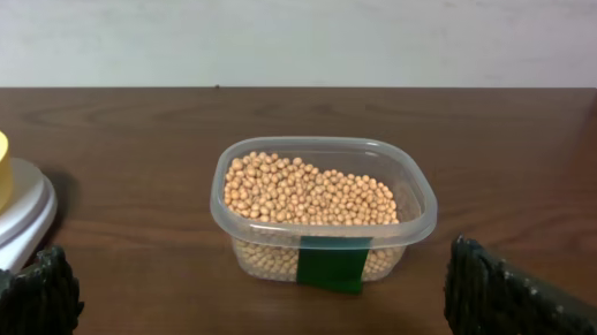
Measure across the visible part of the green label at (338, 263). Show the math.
True size ≈ 4.5 cm
Endpoints: (299, 259), (363, 266)
Size in pixels = √((363 - 299)² + (266 - 259)²) = 64 px
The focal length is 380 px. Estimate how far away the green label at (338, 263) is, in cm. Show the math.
Distance = focal length × true size / size in pixels = 380 × 4.5 / 64 = 26.7 cm
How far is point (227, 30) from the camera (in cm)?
56.9
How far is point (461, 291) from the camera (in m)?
0.082
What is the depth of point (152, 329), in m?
0.258
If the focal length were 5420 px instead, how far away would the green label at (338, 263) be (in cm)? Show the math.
Distance = focal length × true size / size in pixels = 5420 × 4.5 / 64 = 381.1 cm
